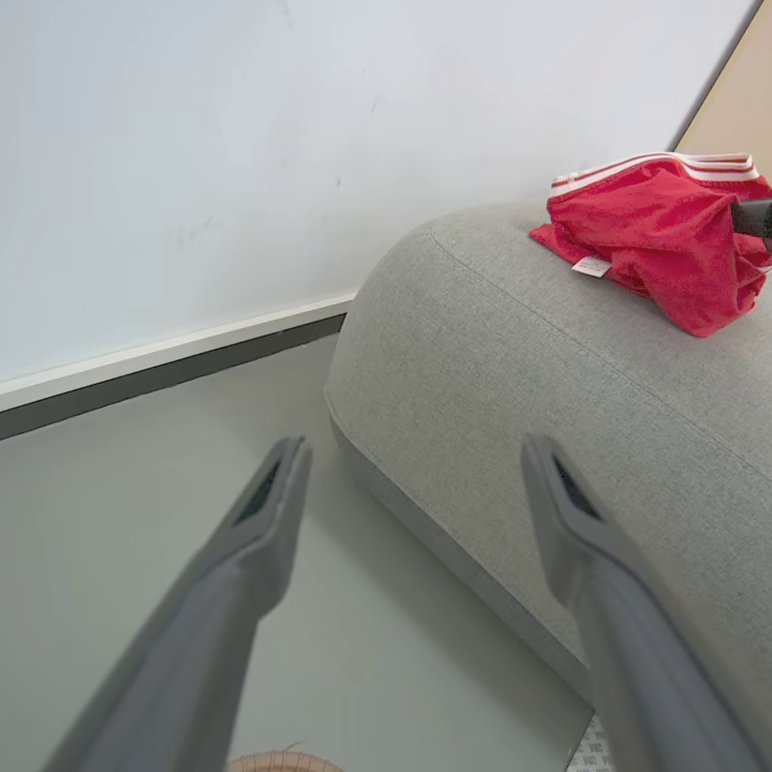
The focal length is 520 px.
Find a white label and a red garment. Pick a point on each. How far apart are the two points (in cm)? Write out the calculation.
White label: pixel (591, 266), depth ~ 41.8 cm
Red garment: pixel (639, 210), depth ~ 38.3 cm
Offset across the image ~ 4.0 cm
Depth offset = 41.8 - 38.3 = 3.5 cm
Distance = sqrt(offset across the image**2 + depth offset**2) = sqrt(4.0**2 + 3.5**2) = 5.3 cm
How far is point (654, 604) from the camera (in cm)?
6.7
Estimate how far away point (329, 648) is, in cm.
49.2
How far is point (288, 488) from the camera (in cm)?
9.5
